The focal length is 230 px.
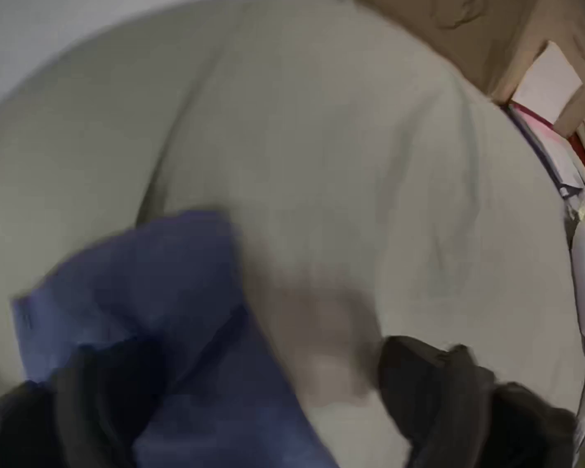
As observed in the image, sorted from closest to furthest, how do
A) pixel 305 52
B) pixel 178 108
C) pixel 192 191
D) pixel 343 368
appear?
1. pixel 343 368
2. pixel 192 191
3. pixel 178 108
4. pixel 305 52

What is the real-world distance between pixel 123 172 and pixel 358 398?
17.7 centimetres

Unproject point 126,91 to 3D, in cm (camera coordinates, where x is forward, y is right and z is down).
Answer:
(15.0, -14.7, -13.2)

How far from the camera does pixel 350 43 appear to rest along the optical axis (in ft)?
0.675

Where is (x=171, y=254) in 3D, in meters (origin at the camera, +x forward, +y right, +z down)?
(0.100, -0.057, 0.010)

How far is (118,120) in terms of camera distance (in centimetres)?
13.4

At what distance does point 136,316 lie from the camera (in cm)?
8.7

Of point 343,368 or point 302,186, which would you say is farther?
point 302,186

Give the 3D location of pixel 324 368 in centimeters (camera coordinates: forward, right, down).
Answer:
(8.9, 1.5, 5.7)

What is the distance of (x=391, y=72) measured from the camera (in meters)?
0.185

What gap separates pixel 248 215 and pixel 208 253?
1.06 inches

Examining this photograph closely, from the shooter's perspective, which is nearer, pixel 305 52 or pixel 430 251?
pixel 430 251

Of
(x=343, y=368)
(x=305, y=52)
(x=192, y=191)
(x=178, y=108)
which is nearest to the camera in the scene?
(x=343, y=368)

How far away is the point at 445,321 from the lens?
101mm

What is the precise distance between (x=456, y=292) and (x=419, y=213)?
1.95 inches

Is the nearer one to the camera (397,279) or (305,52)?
(397,279)

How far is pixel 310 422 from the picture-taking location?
80mm

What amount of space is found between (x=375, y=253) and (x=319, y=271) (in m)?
0.030

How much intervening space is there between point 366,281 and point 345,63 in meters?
0.199

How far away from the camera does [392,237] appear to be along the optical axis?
0.378ft

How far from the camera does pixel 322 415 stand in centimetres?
8.2

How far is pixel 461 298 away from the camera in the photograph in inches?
4.21
